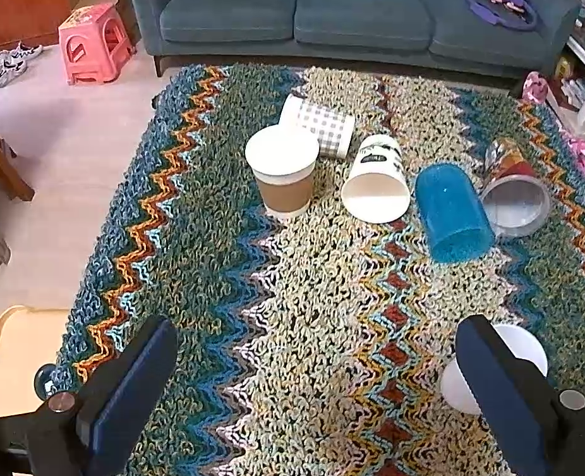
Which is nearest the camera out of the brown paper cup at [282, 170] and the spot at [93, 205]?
The brown paper cup at [282, 170].

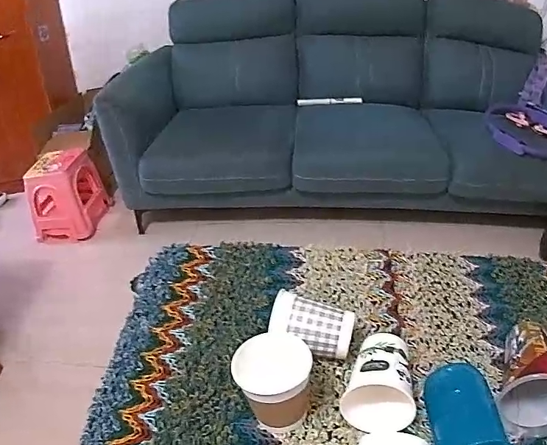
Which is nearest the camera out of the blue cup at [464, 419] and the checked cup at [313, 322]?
The blue cup.

